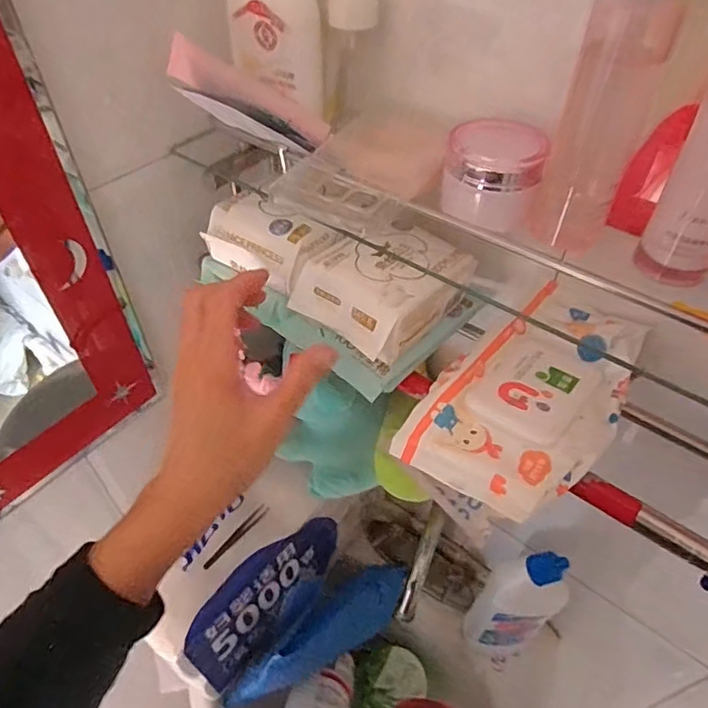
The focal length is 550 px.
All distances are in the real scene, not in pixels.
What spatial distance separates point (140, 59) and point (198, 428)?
0.274 m

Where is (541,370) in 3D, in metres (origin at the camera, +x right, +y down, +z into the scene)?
(0.132, 0.012, 0.386)

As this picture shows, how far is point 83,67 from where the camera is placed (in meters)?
0.366

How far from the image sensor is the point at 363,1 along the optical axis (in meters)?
0.386

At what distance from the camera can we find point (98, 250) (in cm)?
43.3

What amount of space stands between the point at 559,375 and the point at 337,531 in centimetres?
44.7

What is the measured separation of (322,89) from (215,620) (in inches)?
20.37

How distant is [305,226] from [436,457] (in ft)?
0.645

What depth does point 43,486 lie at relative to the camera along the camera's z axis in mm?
494

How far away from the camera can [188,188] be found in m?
0.482

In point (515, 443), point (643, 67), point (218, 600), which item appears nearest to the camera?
point (643, 67)

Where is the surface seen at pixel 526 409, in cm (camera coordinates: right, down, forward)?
(11.3, 3.6, 35.9)

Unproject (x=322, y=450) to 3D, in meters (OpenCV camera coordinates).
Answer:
(-0.033, 0.101, 0.574)

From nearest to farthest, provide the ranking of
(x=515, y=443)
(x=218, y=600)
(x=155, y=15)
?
(x=515, y=443) < (x=155, y=15) < (x=218, y=600)

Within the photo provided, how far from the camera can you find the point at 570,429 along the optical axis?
1.156 ft

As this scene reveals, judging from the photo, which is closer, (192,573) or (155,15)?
(155,15)

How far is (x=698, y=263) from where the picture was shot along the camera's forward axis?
31.7 cm

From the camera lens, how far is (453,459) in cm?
34.5

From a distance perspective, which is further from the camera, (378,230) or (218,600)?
(218,600)

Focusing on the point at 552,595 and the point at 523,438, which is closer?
the point at 523,438

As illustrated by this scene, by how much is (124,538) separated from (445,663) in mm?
576

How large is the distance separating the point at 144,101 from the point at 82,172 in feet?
0.240

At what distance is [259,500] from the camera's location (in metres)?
0.630
